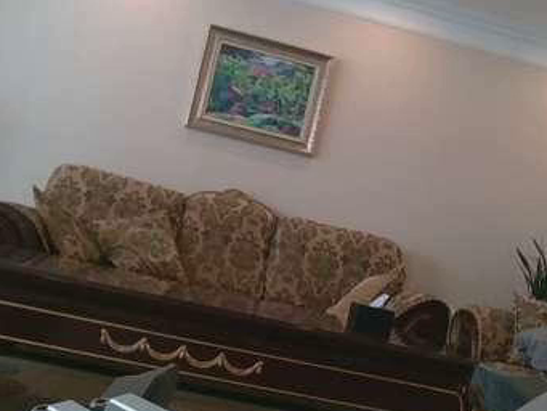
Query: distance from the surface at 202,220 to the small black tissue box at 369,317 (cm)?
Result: 176.5cm
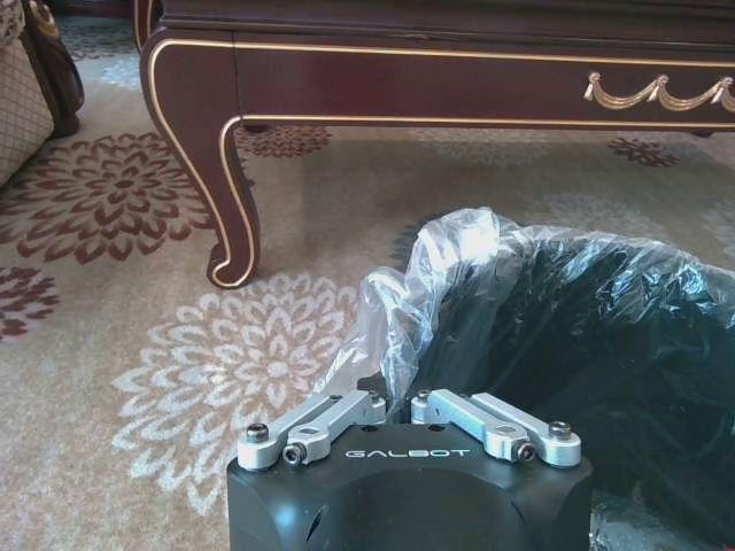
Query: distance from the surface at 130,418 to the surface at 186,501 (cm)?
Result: 15.2cm
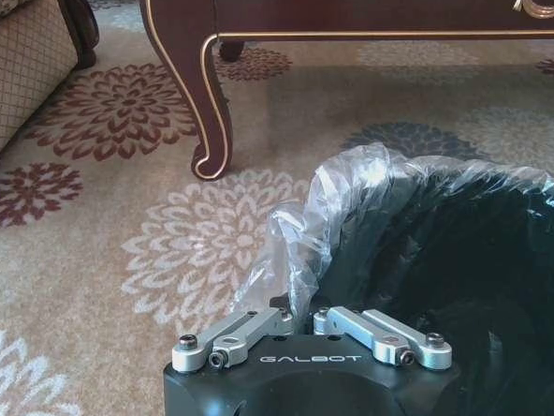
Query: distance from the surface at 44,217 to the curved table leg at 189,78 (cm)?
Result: 41.5cm
